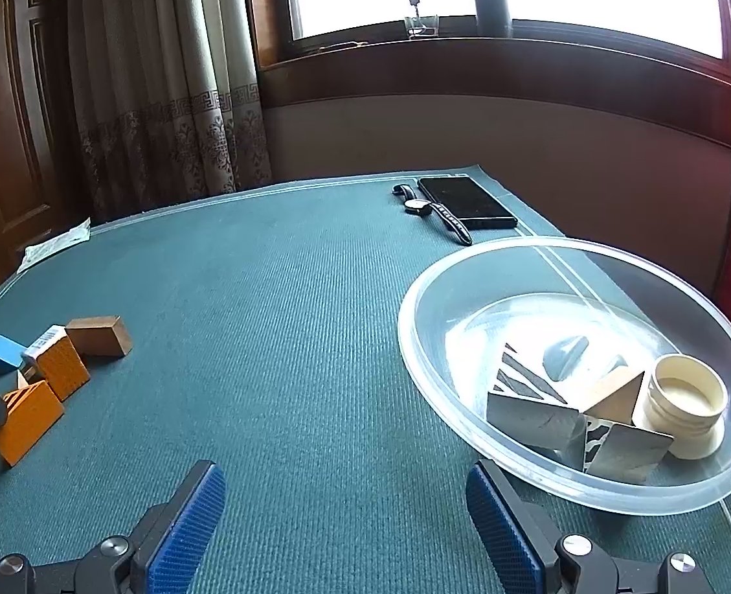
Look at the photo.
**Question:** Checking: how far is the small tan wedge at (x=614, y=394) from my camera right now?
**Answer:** 15.2 cm.

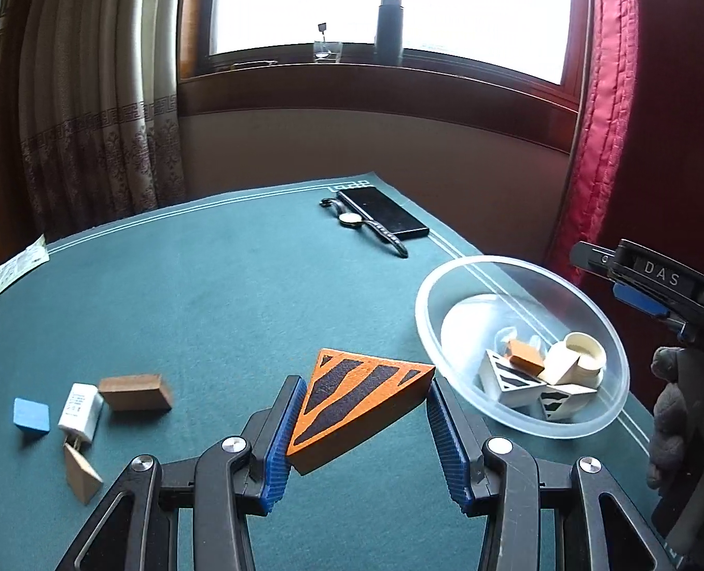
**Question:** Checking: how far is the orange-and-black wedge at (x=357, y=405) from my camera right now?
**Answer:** 9.2 cm.

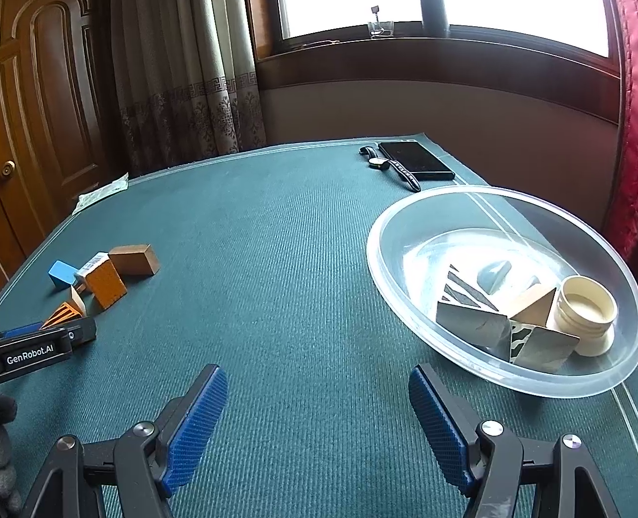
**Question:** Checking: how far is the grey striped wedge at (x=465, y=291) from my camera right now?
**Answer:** 15.6 cm.

